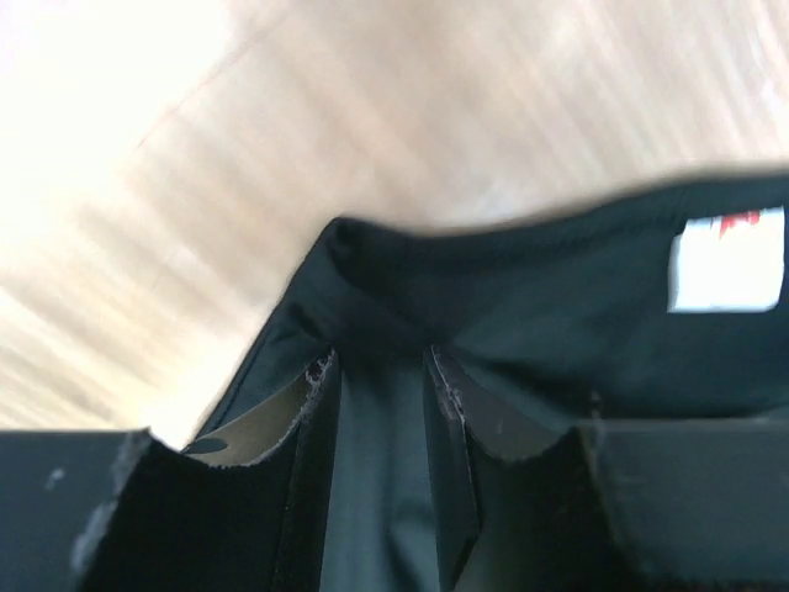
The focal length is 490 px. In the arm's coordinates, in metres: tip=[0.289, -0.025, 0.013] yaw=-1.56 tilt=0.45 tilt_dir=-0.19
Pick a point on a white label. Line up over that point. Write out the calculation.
White label: pixel (727, 259)
Spot straight below the gripper: (383, 350)
Error right in the image ≈ 0.100 m
Error up in the image ≈ 0.032 m
Image right, in the arm's axes = (cos(yaw), sin(yaw)) = (cos(-1.56), sin(-1.56)) = (0.011, -1.000)
Image up, in the arm's axes = (-sin(yaw), cos(yaw)) = (1.000, 0.011)
Move = error right * image right + error up * image up = 0.100 * (0.011, -1.000) + 0.032 * (1.000, 0.011) = (0.033, -0.100) m
New position = tip + move = (0.289, -0.025) + (0.033, -0.100) = (0.322, -0.125) m
Distance to move = sqrt(0.033^2 + (-0.100)^2) = 0.105 m
Already lined up (within 0.02 m)? 0.105 >= 0.02, so no
